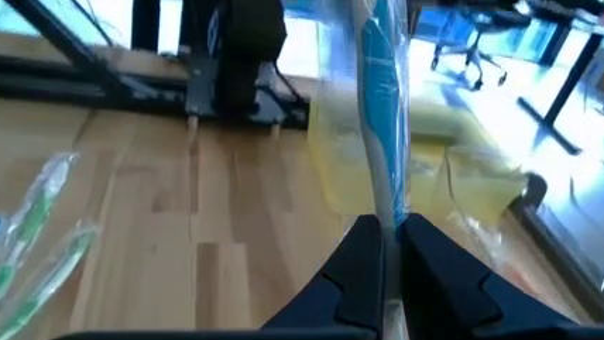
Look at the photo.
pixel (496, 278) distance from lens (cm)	7.0
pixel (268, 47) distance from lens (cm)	56.1
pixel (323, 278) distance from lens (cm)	7.2
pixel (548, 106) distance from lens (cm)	329.9
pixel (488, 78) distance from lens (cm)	353.5
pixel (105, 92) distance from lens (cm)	56.7
